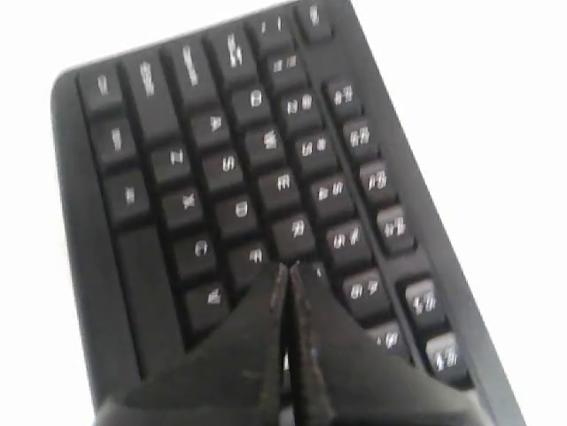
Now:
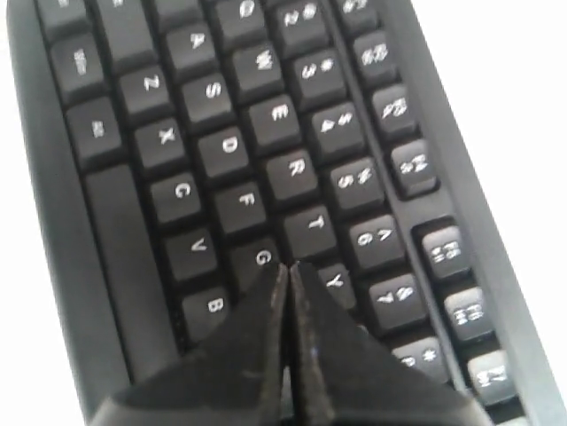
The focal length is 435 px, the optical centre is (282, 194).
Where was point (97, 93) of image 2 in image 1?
[131, 166]
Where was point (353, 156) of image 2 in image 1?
[344, 218]
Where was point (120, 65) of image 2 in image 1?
[150, 143]
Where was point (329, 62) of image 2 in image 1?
[323, 142]
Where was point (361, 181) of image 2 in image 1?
[351, 241]
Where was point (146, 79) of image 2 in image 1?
[172, 155]
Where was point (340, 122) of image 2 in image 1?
[334, 192]
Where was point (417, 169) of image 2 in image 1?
[398, 233]
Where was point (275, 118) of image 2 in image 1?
[280, 188]
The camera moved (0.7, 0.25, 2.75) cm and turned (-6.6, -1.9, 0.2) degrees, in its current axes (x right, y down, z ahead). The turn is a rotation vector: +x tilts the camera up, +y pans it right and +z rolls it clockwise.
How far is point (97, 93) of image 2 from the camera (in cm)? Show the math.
Match in image 1: (131, 166)
Lens distortion: small
Without the rotation = (131, 166) rotated by (6.6, 1.9, -0.2) degrees = (145, 116)
Shift in x = 145 − 97 = 48 px
Pixels from centre = 145 − 282 = -137 px
Depth = (focal length × move right − pixels from centre × move ahead) / shift = (435 × 0.7 − (-137) × 2.75) / 48 = (304.5 − (-376.75)) / 48 = 681.25 / 48 = 14.2 cm
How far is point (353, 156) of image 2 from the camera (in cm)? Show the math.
Match in image 1: (344, 218)
Lens distortion: small
Without the rotation = (344, 218) rotated by (6.6, 1.9, -0.2) degrees = (359, 168)
Shift in y = 168 − 156 = 12 px
Pixels from centre = 168 − 194 = -26 px
Depth = (focal length × move down − pixels from centre × move ahead) / shift = (435 × 0.25 − (-26) × 2.75) / 12 = (108.75 − (-71.5)) / 12 = 180.25 / 12 = 15.0 cm
